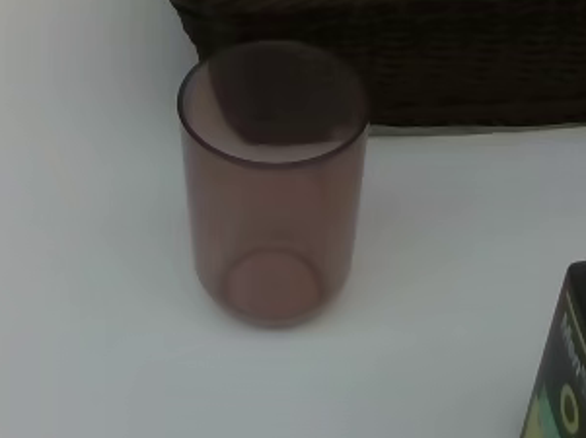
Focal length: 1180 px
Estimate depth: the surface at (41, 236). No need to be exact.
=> 50 cm
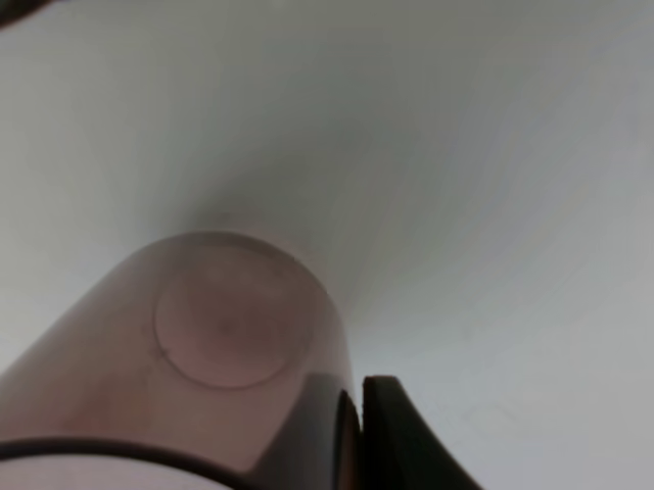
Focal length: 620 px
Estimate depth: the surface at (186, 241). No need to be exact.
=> 18 cm
